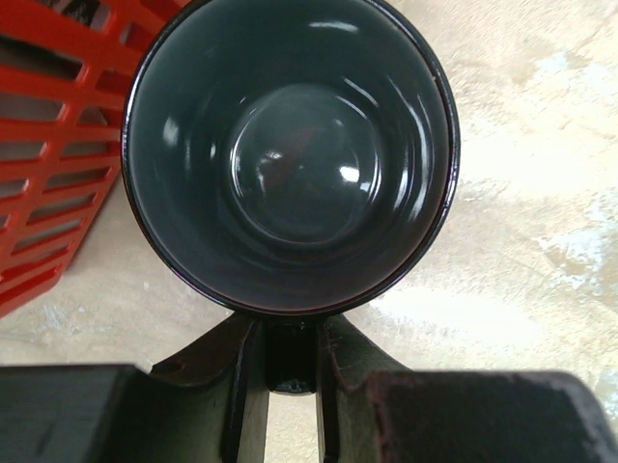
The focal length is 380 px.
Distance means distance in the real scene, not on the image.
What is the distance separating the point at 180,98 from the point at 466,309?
0.16 metres

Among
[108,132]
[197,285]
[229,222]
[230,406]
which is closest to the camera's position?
[230,406]

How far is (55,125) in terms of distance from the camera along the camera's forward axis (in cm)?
12.4

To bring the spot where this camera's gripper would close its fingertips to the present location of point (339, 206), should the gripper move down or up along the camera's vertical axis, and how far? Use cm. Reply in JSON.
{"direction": "up", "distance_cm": 3.4}

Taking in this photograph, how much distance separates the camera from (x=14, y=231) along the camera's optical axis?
0.14 m

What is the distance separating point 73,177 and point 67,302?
0.09m

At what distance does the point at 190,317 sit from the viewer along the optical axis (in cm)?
20.5

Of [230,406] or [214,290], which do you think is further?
[214,290]

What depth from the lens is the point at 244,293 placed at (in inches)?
4.38

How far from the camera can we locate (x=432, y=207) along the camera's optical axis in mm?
101

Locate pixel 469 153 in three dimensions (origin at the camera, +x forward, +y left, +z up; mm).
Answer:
(178, -74, 39)

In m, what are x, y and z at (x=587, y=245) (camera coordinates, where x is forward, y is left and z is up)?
(0.180, -0.131, -0.005)

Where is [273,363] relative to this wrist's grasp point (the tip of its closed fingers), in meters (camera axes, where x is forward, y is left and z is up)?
(-0.029, 0.005, -0.016)

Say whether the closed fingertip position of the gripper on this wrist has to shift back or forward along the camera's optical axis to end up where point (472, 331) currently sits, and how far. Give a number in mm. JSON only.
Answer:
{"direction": "forward", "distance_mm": 43}

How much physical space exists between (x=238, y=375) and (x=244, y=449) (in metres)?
0.02

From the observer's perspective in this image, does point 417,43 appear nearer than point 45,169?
Yes

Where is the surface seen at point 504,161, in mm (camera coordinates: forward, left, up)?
(178, -90, 35)

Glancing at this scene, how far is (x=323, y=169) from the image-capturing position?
135 millimetres

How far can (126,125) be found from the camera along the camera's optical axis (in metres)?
0.10

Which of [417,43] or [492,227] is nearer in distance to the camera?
[417,43]

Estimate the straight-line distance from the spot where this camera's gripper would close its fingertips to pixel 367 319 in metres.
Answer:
0.06

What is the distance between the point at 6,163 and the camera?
11.5cm

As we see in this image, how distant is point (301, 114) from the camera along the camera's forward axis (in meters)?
0.13

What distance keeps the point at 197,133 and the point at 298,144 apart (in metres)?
0.03

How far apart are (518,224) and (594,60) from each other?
79mm

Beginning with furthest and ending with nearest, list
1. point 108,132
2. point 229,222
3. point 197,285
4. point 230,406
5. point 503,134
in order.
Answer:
point 503,134 > point 108,132 > point 229,222 > point 197,285 > point 230,406
